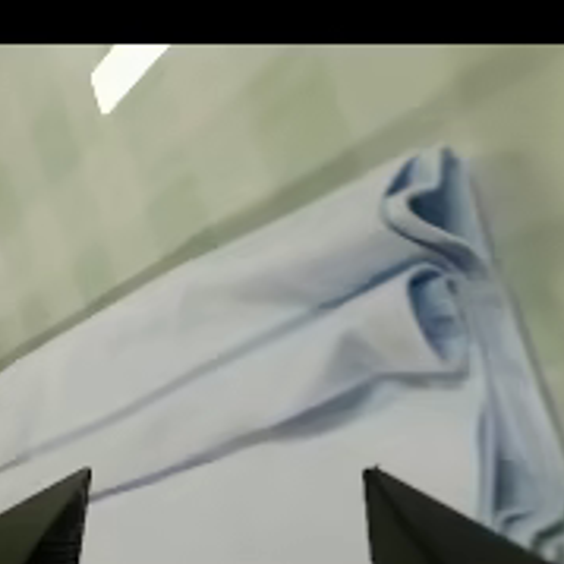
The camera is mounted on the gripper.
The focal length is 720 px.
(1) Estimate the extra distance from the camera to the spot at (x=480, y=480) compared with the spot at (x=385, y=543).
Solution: around 63 mm
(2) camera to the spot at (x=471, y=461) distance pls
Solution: around 239 mm
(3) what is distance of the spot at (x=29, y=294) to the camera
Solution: around 430 mm
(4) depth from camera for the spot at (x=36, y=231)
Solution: around 405 mm
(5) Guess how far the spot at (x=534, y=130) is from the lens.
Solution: around 209 mm
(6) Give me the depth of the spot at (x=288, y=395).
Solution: around 289 mm
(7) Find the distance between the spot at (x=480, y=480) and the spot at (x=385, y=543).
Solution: around 74 mm
